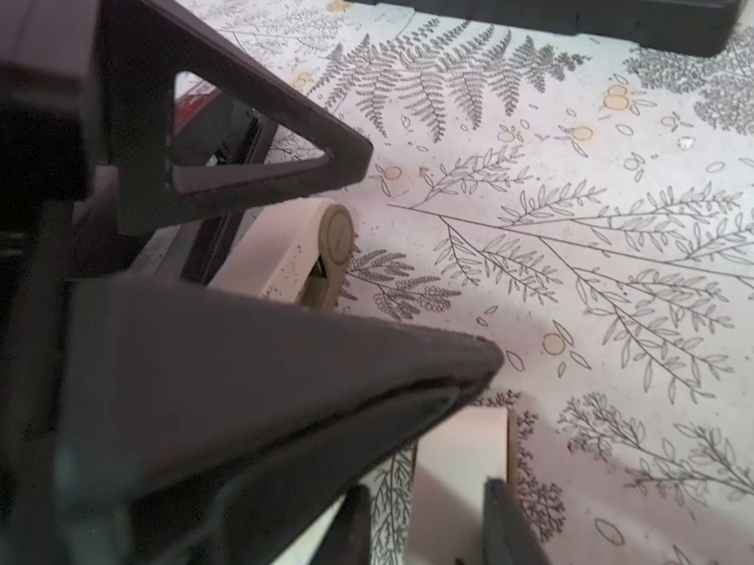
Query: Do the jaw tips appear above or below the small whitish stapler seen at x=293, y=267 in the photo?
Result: below
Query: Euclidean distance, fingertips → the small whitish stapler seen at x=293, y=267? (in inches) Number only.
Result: 3.5
